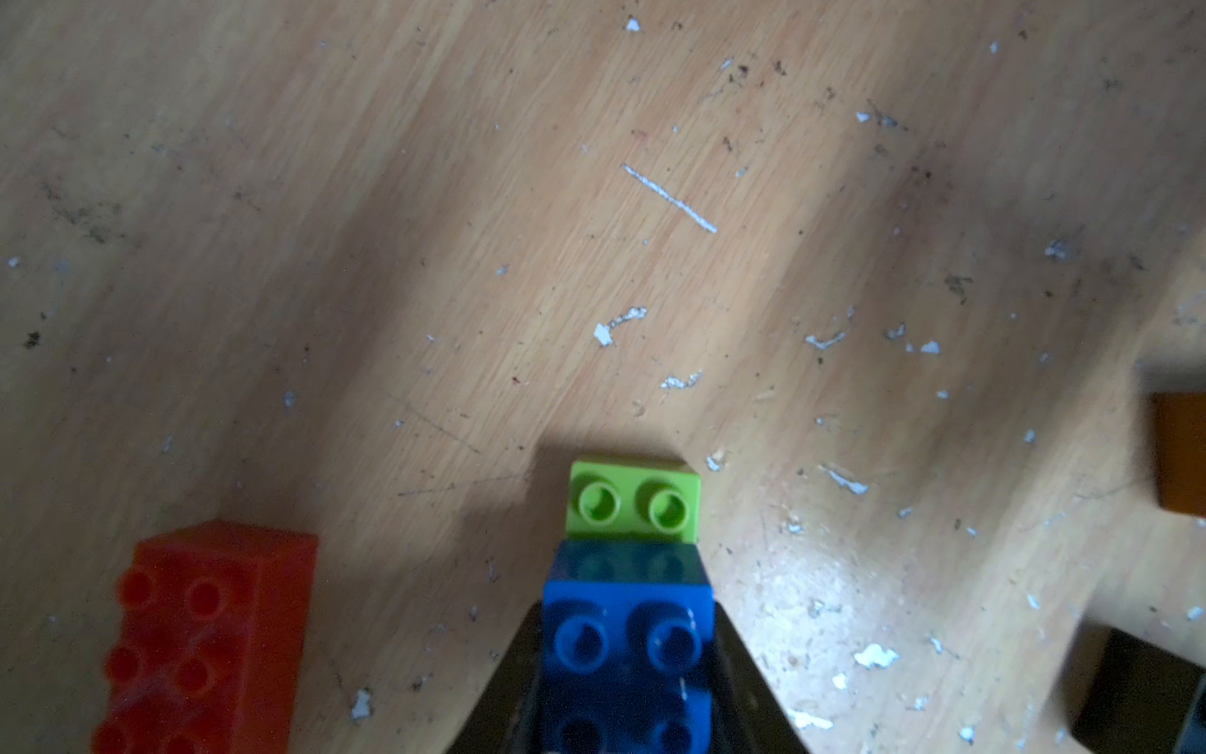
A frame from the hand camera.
Of the lime green brick @ [630, 498] and the blue brick @ [630, 608], the shallower in depth is the blue brick.
The true length of the blue brick @ [630, 608], not its pixel size, is 0.030 meters.
